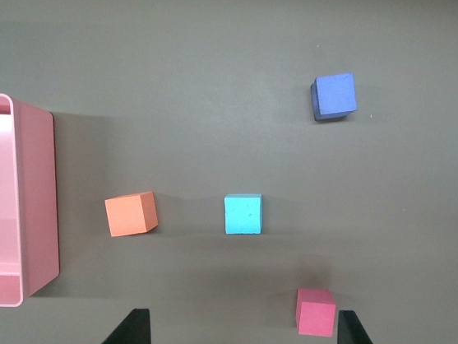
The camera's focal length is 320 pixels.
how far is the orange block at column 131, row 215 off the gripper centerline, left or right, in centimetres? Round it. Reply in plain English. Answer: In the left-right direction, the orange block at column 131, row 215 is displaced from the claw by 21 centimetres left.
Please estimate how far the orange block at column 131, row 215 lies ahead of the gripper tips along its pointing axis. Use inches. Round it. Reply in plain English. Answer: Depth-wise, along the approach, the orange block at column 131, row 215 lies in front of the fingers by 14 inches.
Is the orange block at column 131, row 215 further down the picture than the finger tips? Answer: No.
